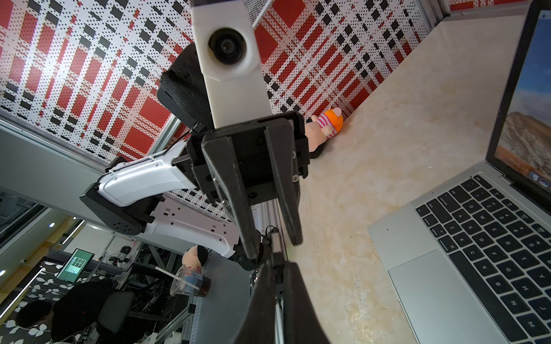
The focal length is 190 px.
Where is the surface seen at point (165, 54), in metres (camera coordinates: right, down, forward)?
(-0.304, -0.293, 0.520)

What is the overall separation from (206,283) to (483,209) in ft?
2.723

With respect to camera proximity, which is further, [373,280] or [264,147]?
[373,280]

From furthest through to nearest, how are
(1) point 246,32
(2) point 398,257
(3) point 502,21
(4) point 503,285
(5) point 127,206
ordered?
(3) point 502,21
(5) point 127,206
(2) point 398,257
(4) point 503,285
(1) point 246,32

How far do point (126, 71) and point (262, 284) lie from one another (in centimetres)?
67.2

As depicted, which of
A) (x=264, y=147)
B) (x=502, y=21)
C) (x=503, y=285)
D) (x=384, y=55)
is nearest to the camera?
(x=264, y=147)

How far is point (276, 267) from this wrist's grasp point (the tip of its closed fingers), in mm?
8

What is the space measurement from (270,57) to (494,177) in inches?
21.62

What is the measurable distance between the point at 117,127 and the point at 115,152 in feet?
0.287

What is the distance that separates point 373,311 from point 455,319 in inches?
4.23

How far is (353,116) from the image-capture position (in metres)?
0.614

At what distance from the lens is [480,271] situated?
246 mm

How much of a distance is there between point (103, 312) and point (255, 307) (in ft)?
9.272

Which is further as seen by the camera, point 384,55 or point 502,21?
point 384,55

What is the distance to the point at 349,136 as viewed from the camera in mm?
585

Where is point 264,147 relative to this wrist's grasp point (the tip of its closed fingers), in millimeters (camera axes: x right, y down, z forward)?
(-10, -66, 49)

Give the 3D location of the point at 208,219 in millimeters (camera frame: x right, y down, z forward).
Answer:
(-161, 110, 454)

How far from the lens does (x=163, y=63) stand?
0.531 metres

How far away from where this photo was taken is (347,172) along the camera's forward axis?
51.8 cm

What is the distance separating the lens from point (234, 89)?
0.429ft

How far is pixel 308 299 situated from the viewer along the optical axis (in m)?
0.074

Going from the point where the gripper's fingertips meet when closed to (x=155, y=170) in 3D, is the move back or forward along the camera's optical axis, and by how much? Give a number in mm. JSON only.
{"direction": "forward", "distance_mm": 198}

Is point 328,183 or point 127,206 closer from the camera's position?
point 127,206

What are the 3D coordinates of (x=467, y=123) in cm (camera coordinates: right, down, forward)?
(34.8, -7.8, 35.0)

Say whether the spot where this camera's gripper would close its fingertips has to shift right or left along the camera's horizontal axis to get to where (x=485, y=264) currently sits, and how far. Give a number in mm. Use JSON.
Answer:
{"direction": "right", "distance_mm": 267}

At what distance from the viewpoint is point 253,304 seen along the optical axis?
2.84 inches

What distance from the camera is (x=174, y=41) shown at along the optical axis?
510 mm
